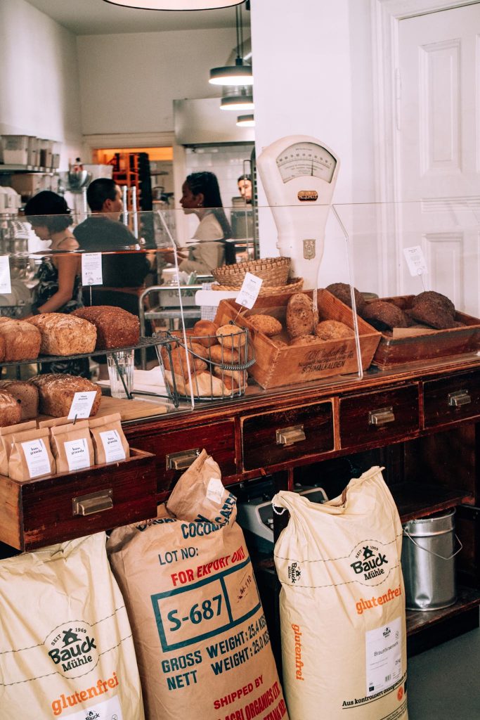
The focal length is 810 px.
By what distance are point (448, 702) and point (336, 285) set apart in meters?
1.24

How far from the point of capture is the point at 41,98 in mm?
7469

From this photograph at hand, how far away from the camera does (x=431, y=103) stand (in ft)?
10.9

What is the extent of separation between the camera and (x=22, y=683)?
1569 mm

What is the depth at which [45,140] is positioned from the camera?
284 inches

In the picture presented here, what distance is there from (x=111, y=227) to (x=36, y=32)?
19.6ft

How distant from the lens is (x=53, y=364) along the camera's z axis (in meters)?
2.17

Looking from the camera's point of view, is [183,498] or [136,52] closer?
[183,498]

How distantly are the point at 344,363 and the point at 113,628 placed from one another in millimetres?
978

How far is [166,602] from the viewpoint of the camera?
174 centimetres

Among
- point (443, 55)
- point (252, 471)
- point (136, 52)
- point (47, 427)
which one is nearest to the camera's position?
point (47, 427)

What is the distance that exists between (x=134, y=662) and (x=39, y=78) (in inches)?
268

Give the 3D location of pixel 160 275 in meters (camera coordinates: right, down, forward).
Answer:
(-0.23, -0.25, 2.38)

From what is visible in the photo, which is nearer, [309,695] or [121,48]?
[309,695]

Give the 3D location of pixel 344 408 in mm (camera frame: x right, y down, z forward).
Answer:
(283, 132, 2182)

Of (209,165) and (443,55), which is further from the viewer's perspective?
(209,165)

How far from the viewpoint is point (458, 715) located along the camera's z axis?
7.32 ft

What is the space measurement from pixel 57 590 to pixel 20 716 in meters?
0.24

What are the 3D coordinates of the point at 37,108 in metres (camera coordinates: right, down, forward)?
(-1.84, -2.28, 7.34)

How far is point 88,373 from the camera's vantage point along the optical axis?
223cm

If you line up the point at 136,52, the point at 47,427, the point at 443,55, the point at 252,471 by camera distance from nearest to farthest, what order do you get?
the point at 47,427 < the point at 252,471 < the point at 443,55 < the point at 136,52

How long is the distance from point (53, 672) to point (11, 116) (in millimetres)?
6038

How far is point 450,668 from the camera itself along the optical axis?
2.47m
